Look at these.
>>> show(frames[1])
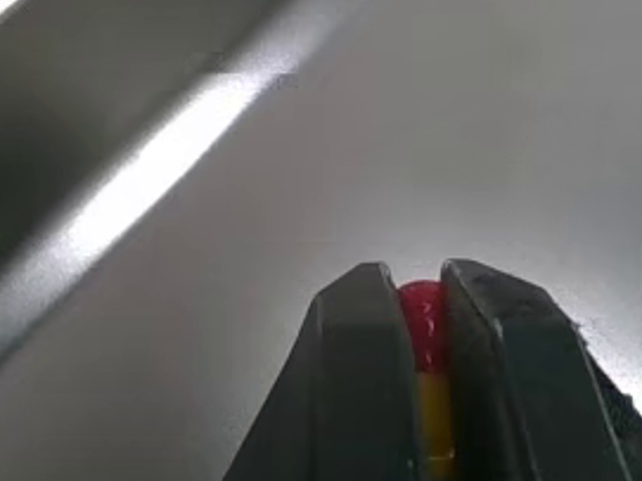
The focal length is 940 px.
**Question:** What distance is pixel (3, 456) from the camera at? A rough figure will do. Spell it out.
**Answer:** Eleven centimetres

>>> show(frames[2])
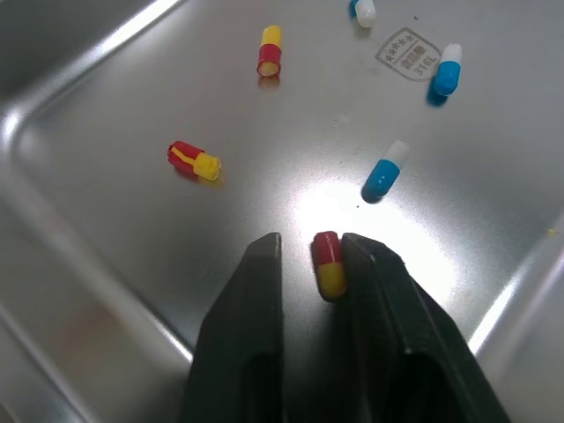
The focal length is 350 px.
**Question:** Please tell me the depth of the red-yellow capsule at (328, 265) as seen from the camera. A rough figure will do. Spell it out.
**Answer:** Ten centimetres

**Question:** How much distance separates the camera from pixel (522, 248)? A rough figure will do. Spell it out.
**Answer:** Eleven centimetres

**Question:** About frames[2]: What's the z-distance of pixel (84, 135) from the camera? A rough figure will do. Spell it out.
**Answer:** Thirteen centimetres

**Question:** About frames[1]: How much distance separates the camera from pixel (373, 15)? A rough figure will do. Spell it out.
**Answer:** Thirteen centimetres

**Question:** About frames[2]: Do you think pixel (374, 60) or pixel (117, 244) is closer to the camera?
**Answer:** Pixel (117, 244)

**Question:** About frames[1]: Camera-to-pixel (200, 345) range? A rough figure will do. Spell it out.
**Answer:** Eleven centimetres

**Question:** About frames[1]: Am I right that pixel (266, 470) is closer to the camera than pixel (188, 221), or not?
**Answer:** Yes

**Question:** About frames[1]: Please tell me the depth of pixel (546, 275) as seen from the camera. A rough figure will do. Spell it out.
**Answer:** Eleven centimetres

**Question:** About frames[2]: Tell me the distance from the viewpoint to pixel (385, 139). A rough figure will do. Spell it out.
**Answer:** Twelve centimetres

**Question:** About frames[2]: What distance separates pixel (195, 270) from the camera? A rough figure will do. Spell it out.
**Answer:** Eleven centimetres

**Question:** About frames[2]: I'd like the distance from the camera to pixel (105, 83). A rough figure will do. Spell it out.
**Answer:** Thirteen centimetres

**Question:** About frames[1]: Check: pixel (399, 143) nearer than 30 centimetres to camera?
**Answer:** Yes

